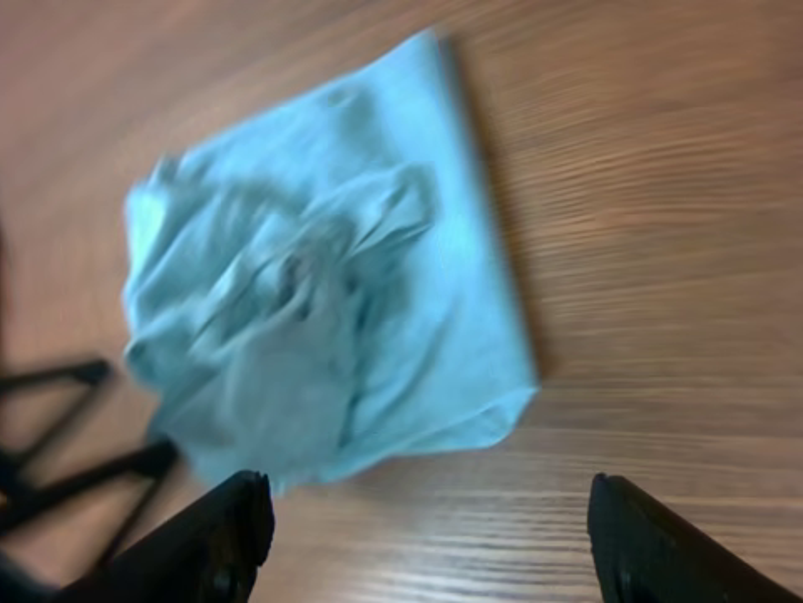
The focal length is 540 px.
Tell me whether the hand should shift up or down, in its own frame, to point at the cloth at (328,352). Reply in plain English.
In gripper coordinates, pointing straight at the cloth at (328,352) requires the gripper to move down.
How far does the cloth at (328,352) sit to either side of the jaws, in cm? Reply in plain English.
For the fingers to line up with the cloth at (328,352), the hand should shift 5.4 centimetres to the left.
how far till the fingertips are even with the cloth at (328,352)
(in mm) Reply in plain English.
Ignoring sideways offset, the cloth at (328,352) is ahead of the fingertips along the gripper's pointing direction by 176 millimetres.
